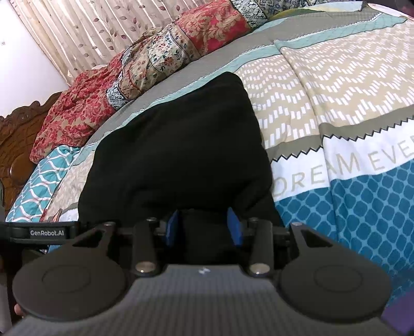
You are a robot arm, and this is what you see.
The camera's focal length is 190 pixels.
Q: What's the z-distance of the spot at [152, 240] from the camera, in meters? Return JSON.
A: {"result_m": 0.074}
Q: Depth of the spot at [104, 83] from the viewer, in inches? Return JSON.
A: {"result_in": 35.6}
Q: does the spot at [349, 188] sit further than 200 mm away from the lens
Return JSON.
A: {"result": false}
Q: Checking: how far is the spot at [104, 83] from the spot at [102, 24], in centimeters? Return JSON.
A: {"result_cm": 58.5}
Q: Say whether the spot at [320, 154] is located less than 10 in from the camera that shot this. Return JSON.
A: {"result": true}
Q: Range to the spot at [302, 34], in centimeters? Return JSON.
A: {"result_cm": 32.9}
